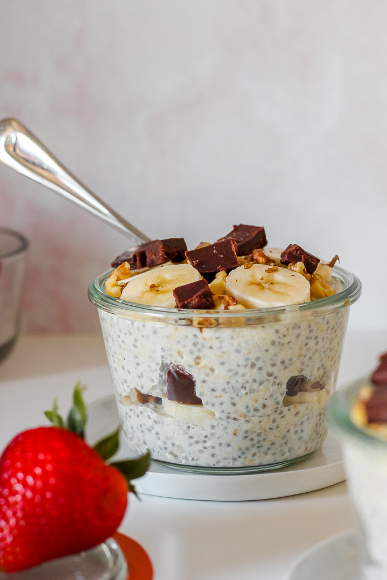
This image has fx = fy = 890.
Let me check the distance from the white plate at (223, 485) to the glass jar rim at (266, 314).
(A) 7.0 cm
(B) 14.0 cm
(A) 7.0 cm
What is the depth value of the spot at pixel (303, 323)?
(A) 19.5 cm
(B) 33.3 cm
(B) 33.3 cm
Check whether the distance from the camera to the dessert on plate at (223, 347) exceeds 20 cm.
(A) Yes
(B) No
(A) Yes
